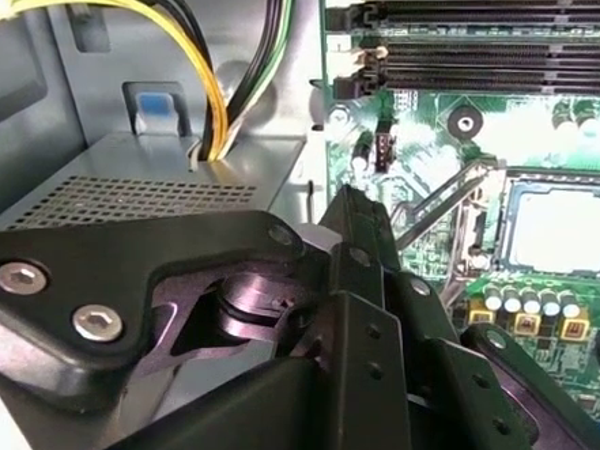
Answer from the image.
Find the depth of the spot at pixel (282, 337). 11.1 cm
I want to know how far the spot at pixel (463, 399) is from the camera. 8.5 cm
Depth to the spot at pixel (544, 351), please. 22.8 cm
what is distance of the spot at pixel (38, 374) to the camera 6.6 cm
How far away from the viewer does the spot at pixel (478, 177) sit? 19.3 cm
